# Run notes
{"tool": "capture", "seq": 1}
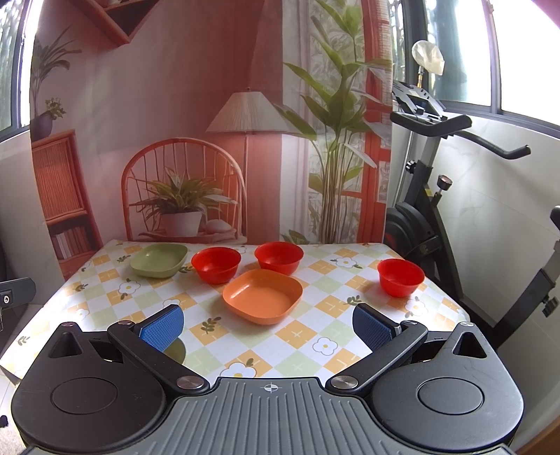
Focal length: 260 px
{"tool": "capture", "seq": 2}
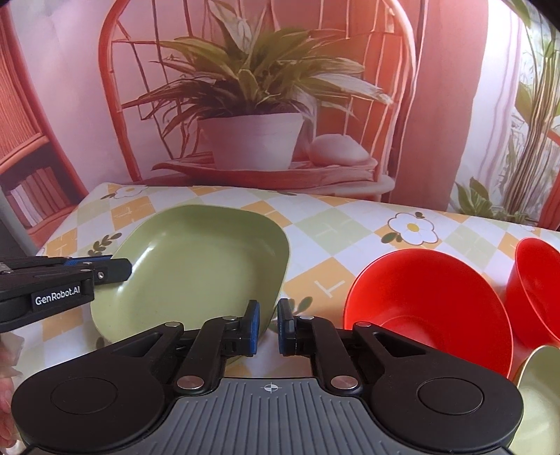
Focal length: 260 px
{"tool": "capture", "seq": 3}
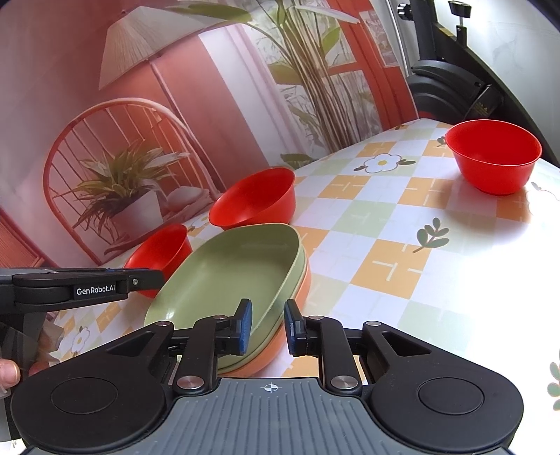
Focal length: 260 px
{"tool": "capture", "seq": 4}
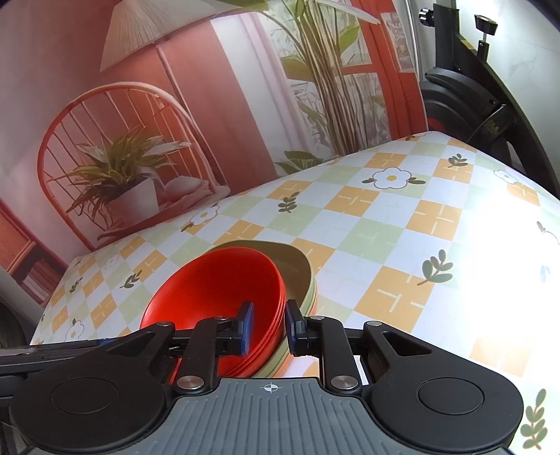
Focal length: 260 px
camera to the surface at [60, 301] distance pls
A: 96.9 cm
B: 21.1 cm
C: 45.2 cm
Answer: C
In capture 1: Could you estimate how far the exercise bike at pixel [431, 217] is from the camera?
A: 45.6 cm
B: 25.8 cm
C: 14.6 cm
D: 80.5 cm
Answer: D
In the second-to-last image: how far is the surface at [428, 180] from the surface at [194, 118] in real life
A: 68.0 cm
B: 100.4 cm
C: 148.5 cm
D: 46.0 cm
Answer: D
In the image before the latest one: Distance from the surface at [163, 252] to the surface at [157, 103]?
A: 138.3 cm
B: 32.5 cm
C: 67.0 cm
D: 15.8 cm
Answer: B
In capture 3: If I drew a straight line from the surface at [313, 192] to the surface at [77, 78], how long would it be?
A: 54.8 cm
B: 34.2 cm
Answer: A
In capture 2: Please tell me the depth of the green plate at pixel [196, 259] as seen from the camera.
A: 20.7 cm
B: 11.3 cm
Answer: A
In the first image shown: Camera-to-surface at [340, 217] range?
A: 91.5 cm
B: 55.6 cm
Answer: A
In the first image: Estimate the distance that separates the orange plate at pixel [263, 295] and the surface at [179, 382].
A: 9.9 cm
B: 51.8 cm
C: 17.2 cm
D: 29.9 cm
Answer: B
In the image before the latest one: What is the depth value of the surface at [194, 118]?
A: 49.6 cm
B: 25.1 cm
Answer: A
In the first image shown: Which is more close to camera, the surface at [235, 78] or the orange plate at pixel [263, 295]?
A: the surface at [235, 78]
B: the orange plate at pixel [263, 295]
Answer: B
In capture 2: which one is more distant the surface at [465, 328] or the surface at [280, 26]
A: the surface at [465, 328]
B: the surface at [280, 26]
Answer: B
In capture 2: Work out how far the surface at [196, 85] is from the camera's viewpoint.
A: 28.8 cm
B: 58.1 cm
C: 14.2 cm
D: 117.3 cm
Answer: A
